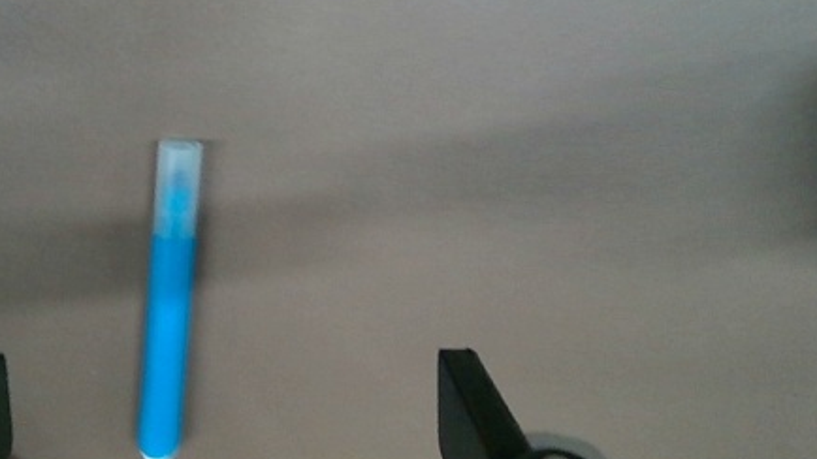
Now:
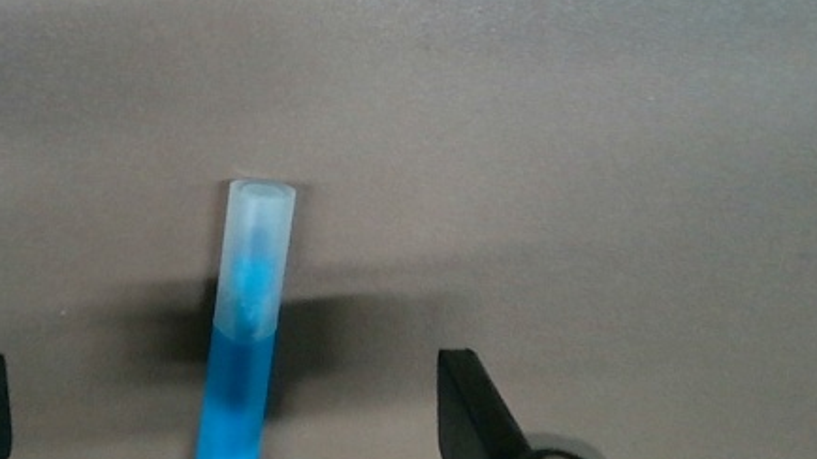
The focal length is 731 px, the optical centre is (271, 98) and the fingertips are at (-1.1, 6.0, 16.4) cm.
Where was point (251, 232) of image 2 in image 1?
[172, 173]
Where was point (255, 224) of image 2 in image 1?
[175, 168]
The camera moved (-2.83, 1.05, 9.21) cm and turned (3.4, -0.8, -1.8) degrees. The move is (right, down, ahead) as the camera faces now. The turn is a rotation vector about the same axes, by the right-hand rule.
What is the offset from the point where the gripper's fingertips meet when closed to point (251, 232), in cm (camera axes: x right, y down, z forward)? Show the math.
In image 1: (172, 173)
Lens distortion: small
With the camera's turn undone = (172, 173) rotated by (-3.4, 0.8, 1.8) degrees = (179, 214)
Disparity in x = 179 - 251 = -72 px
Pixels from centre = 179 - 271 = -92 px
Depth = (focal length * move right - pixels from centre * move ahead) / disparity = (731 * (-2.83) - (-92) * 9.21) / (-72) = (-2068.73 - (-847.32)) / (-72) = -1221.41 / (-72) = 17.0 cm
Right of the camera = (x - centre x) * depth / focal length = (251 - 271) * 17.0 / 731 = -0.5 cm
Down from the camera = (y - centre y) * depth / focal length = (232 - 98) * 17.0 / 731 = 3.1 cm
From the fingertips = (right, down, depth) - fingertips = (-0.5, 3.1, 17.0) - (-1.1, 6.0, 16.4) = (0.6, -2.9, 0.6) cm
Would closing now pinch that exact spot? no
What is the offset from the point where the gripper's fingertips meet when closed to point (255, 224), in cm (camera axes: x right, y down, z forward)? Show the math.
In image 1: (175, 168)
Lens distortion: small
With the camera's turn undone = (175, 168) rotated by (-3.4, 0.8, 1.8) degrees = (182, 209)
Disparity in x = 182 - 255 = -73 px
Pixels from centre = 182 - 271 = -89 px
Depth = (focal length * move right - pixels from centre * move ahead) / disparity = (731 * (-2.83) - (-89) * 9.21) / (-73) = (-2068.73 - (-819.69)) / (-73) = -1249.04 / (-73) = 17.1 cm
Right of the camera = (x - centre x) * depth / focal length = (255 - 271) * 17.1 / 731 = -0.4 cm
Down from the camera = (y - centre y) * depth / focal length = (224 - 98) * 17.1 / 731 = 2.9 cm
From the fingertips = (right, down, depth) - fingertips = (-0.4, 2.9, 17.1) - (-1.1, 6.0, 16.4) = (0.7, -3.1, 0.7) cm
Would closing now pinch that exact spot? no
